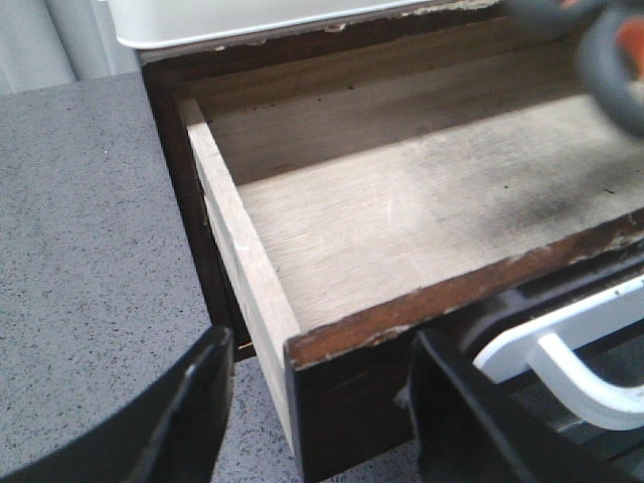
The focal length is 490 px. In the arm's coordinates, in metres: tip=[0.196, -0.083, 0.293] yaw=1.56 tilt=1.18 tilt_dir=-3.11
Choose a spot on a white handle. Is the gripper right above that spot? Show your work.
White handle: at (609, 407)
Where the gripper would land: (320, 362)
Offset right in the image ~ 0.079 m
Offset up in the image ~ 0.005 m (as if seen from straight overhead; perspective puts the point's pixel below the landing spot)
Image right, in the arm's axes = (cos(yaw), sin(yaw)) = (cos(1.56), sin(1.56)) = (0.011, 1.000)
Image up, in the arm's axes = (-sin(yaw), cos(yaw)) = (-1.000, 0.011)
Move = offset right * image right + offset up * image up = 0.079 * (0.011, 1.000) + 0.005 * (-1.000, 0.011) = (-0.004, 0.079) m
New position = tip + move = (0.196, -0.083) + (-0.004, 0.079) = (0.192, -0.004) m
Length of the move = sqrt((-0.004)**2 + 0.079**2) = 0.079 m
Lined up (within 0.02 m)? 0.079 >= 0.02, so no
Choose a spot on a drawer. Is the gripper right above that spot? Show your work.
Drawer: at (396, 181)
Where the gripper would land: (320, 362)
Offset right in the image ~ 0.037 m
Offset up in the image ~ 0.152 m
Image right, in the arm's axes = (cos(yaw), sin(yaw)) = (cos(1.56), sin(1.56)) = (0.011, 1.000)
Image up, in the arm's axes = (-sin(yaw), cos(yaw)) = (-1.000, 0.011)
Move = offset right * image right + offset up * image up = 0.037 * (0.011, 1.000) + 0.152 * (-1.000, 0.011) = (-0.152, 0.039) m
New position = tip + move = (0.196, -0.083) + (-0.152, 0.039) = (0.044, -0.044) m
Length of the move = sqrt((-0.152)**2 + 0.039**2) = 0.157 m
Lined up (within 0.02 m)? 0.157 >= 0.02, so no
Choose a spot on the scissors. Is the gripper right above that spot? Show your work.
Scissors: at (611, 45)
Where the gripper would land: (320, 362)
Offset right in the image ~ 0.089 m
Offset up in the image ~ 0.086 m
Image right, in the arm's axes = (cos(yaw), sin(yaw)) = (cos(1.56), sin(1.56)) = (0.011, 1.000)
Image up, in the arm's axes = (-sin(yaw), cos(yaw)) = (-1.000, 0.011)
Move = offset right * image right + offset up * image up = 0.089 * (0.011, 1.000) + 0.086 * (-1.000, 0.011) = (-0.085, 0.090) m
New position = tip + move = (0.196, -0.083) + (-0.085, 0.090) = (0.111, 0.007) m
Length of the move = sqrt((-0.085)**2 + 0.090**2) = 0.124 m
Lined up (within 0.02 m)? 0.124 >= 0.02, so no
